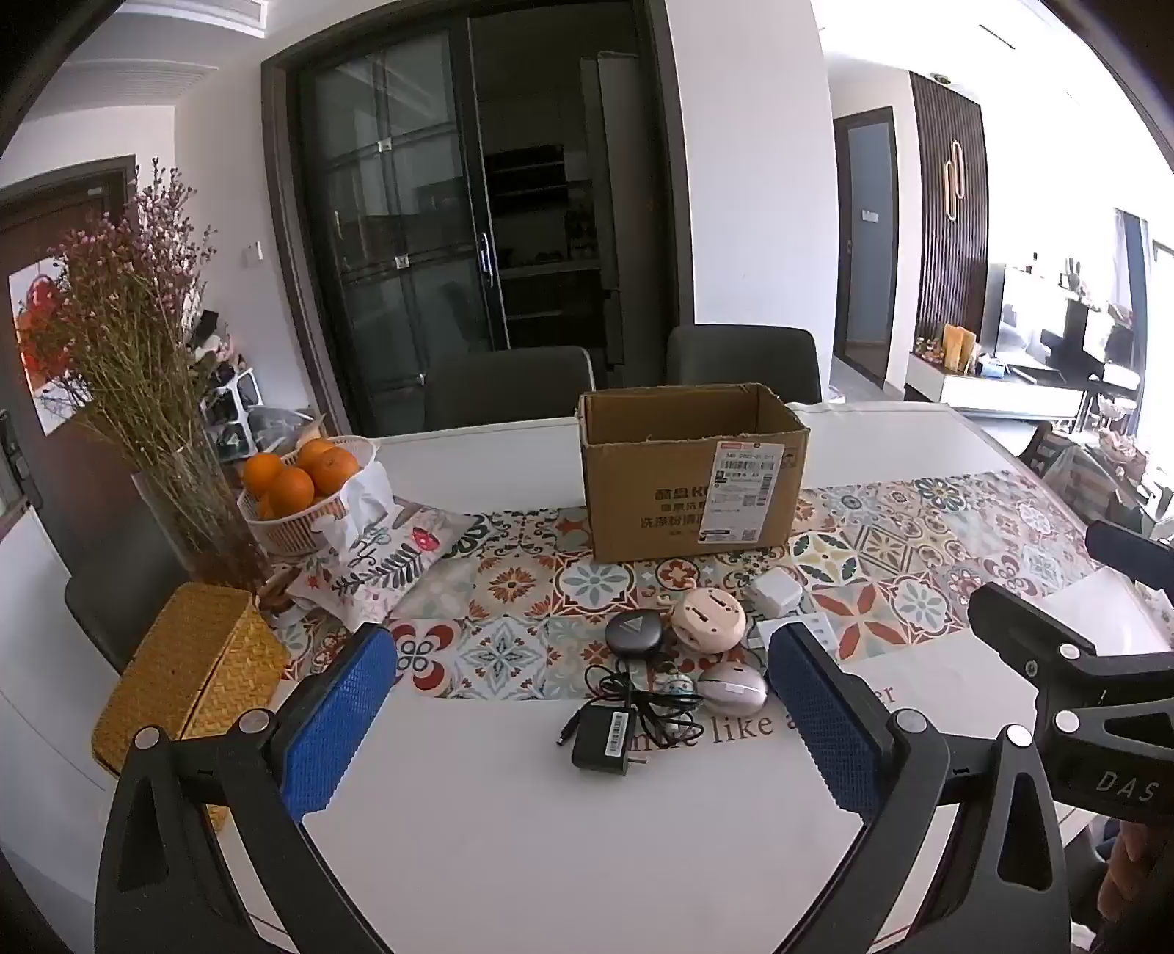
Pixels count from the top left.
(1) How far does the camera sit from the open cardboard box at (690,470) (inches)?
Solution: I'd say 17.4in.
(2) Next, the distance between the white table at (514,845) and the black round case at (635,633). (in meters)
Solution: About 0.218m, straight-line.
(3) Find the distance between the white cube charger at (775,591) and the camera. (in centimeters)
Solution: 41.8cm from the camera.
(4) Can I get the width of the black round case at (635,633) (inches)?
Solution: I'd put it at 2.2in.
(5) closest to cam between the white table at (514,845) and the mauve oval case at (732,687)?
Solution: The white table.
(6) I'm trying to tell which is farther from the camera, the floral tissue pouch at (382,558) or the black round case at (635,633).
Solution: the floral tissue pouch
